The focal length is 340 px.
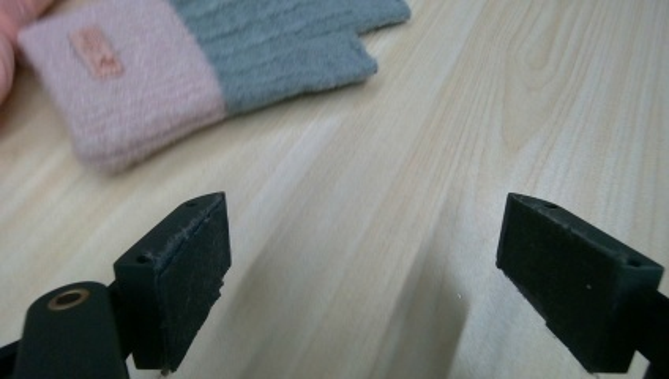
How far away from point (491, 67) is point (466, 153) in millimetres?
53

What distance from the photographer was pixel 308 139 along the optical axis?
138 millimetres

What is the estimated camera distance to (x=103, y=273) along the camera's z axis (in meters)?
0.11

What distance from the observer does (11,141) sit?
5.14 inches

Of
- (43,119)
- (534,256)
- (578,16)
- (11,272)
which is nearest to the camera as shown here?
(534,256)

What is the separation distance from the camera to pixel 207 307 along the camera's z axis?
7.9 cm

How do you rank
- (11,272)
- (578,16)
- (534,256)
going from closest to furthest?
(534,256) → (11,272) → (578,16)

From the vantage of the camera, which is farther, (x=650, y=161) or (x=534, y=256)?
(x=650, y=161)

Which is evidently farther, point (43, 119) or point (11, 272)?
point (43, 119)

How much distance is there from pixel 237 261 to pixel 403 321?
0.192 feet

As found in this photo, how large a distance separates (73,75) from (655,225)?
0.744ft

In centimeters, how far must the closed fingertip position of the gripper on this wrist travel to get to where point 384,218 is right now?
1.5

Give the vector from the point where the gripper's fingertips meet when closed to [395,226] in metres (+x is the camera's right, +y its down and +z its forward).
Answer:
(0.012, 0.006, 0.011)

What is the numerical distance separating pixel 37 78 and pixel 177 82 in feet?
0.23

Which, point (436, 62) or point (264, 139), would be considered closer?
point (264, 139)

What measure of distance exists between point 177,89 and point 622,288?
140 mm

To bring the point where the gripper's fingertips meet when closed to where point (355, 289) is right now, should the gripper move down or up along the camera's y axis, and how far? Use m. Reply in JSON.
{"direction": "down", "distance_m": 0.026}

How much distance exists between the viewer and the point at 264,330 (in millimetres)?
107

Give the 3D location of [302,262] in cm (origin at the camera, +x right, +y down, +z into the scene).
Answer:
(-1.1, 2.5, 11.7)

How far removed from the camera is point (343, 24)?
0.501 ft

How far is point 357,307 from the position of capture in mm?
112

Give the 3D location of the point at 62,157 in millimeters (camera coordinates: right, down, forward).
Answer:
(-103, -12, 129)

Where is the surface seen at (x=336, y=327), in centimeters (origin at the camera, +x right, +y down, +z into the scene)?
(0.1, 4.4, 10.9)

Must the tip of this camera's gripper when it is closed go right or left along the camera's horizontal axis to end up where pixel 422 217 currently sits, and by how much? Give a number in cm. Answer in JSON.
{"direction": "right", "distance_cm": 2.3}

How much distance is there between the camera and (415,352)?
107 millimetres

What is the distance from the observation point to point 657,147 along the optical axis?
0.482 feet

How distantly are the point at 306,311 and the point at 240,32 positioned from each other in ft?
0.39
